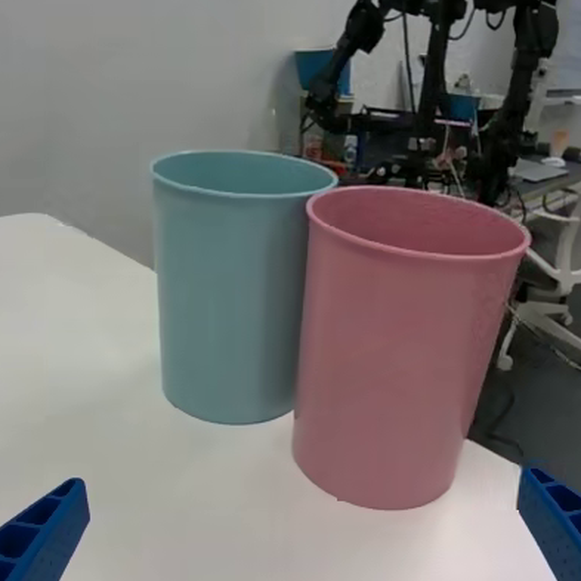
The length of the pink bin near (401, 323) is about 26.5 centimetres.
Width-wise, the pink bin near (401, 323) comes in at 14.1 centimetres.
